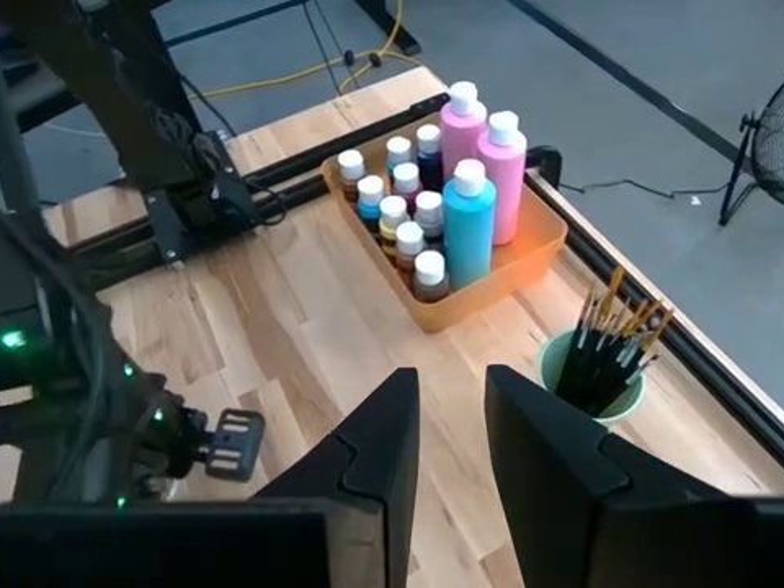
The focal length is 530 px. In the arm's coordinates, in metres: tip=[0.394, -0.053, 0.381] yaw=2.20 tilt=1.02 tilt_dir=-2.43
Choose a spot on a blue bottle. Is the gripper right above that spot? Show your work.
Blue bottle: at (469, 221)
Going straight down, the gripper lands: below the picture
Error right in the picture ≈ 0.014 m
Error up in the picture ≈ 0.304 m
Picture right, in the arm's axes = (cos(yaw), sin(yaw)) = (cos(2.20), sin(2.20)) = (-0.589, 0.808)
Picture up, in the arm's axes = (-sin(yaw), cos(yaw)) = (-0.808, -0.589)
Move = error right × picture right + error up × picture up = 0.014 × (-0.589, 0.808) + 0.304 × (-0.808, -0.589) = (-0.254, -0.168) m
Goal = tip + move = (0.394, -0.053) + (-0.254, -0.168) = (0.140, -0.221) m
Length of the move = √((-0.254)² + (-0.168)²) = 0.305 m
Lined up (within 0.02 m)? 0.305 ≥ 0.02, so no
